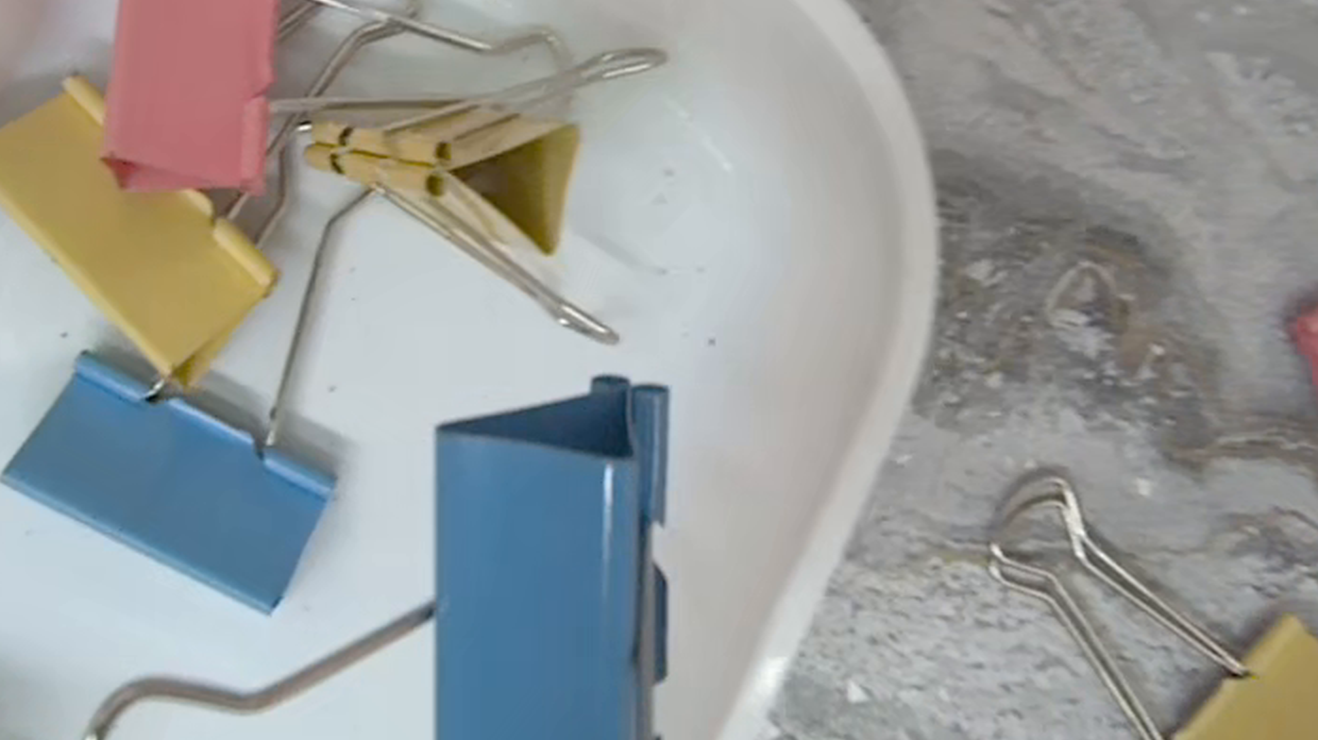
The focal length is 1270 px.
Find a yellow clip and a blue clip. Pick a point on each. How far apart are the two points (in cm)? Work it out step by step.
Yellow clip: pixel (176, 276), depth: about 21.6 cm
Blue clip: pixel (138, 465), depth: about 22.2 cm
Difference in the image plane: about 3.2 cm
Depth difference = 22.2 - 21.6 = 0.6 cm
Distance = sqrt(difference in the image plane^2 + depth difference^2) = sqrt(3.2^2 + 0.6^2) = 3.3 cm
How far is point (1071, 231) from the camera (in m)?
0.254
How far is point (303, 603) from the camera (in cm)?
23.7
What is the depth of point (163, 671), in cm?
23.4
